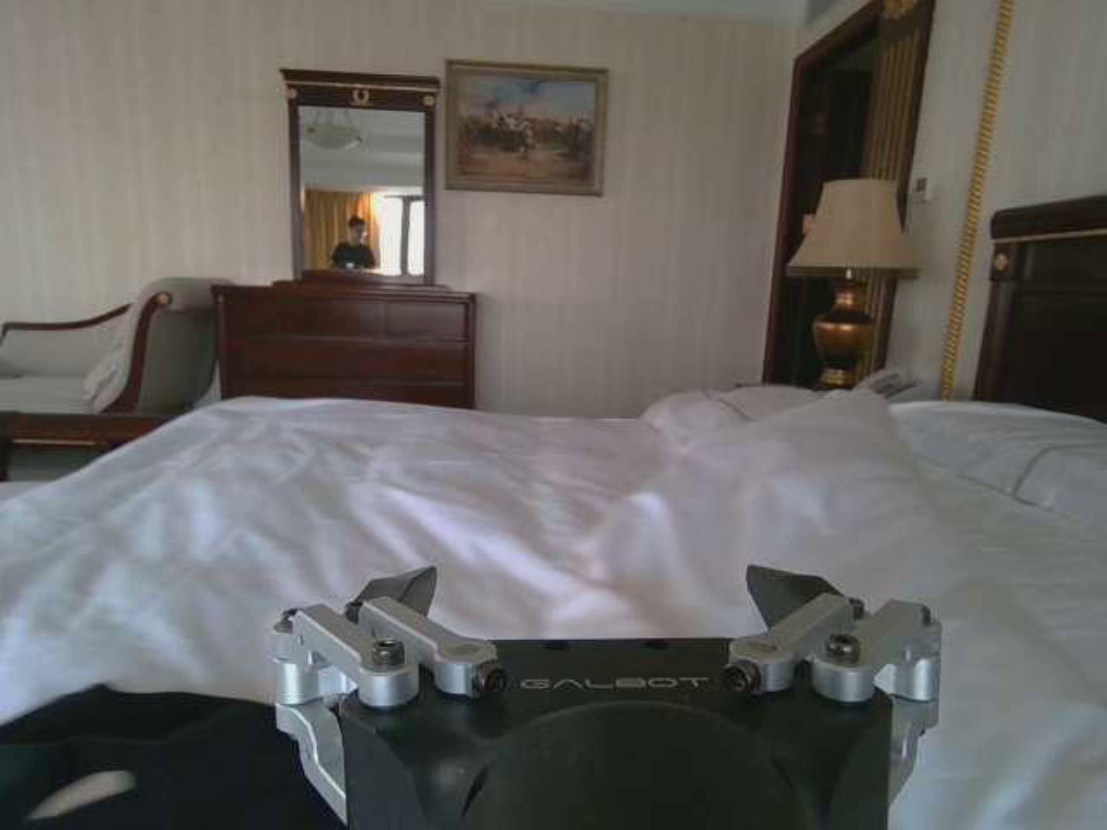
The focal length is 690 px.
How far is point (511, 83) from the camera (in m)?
3.33
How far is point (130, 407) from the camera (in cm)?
281.9
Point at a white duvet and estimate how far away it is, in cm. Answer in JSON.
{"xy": [151, 566], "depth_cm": 73.2}
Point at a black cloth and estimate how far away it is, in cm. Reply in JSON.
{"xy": [210, 761], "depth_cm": 37.3}
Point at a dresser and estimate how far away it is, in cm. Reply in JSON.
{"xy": [289, 338], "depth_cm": 305.2}
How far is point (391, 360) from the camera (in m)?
3.11
